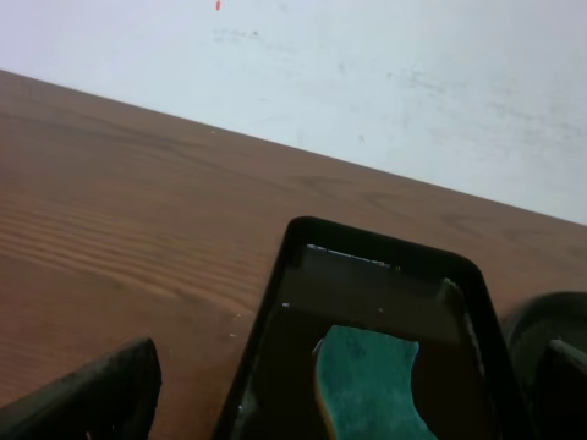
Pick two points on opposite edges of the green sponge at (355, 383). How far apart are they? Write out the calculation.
True span ~ 6.2 cm
Opposite edges: (316, 383), (410, 383)
Apparent span = 410 - 316 = 94 px
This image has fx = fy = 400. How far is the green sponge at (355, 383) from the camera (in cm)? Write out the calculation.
Distance = focal length * true span / apparent span = 400 * 6.2 / 94 = 26.4 cm
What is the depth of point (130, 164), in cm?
45.1
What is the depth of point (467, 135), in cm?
58.6
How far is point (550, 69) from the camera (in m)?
0.534
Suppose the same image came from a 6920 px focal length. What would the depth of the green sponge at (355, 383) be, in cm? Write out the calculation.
Distance = focal length * true span / apparent span = 6920 * 6.2 / 94 = 456.4 cm
